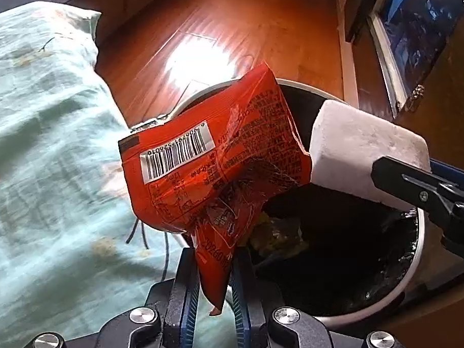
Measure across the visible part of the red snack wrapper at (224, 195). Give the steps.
Physical size ≈ 5.6 cm
Edge pixels: (161, 230), (305, 151)
Size in pixels = sqrt((305 - 161)^2 + (230 - 151)^2) = 164 px
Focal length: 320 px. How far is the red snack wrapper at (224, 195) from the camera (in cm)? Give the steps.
Distance = focal length * physical size / size in pixels = 320 * 5.6 / 164 = 10.9 cm
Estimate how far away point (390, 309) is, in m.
0.174
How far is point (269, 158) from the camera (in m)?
0.099
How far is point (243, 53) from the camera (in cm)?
111.4
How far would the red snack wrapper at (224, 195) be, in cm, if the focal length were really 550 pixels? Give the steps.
Distance = focal length * physical size / size in pixels = 550 * 5.6 / 164 = 18.8 cm
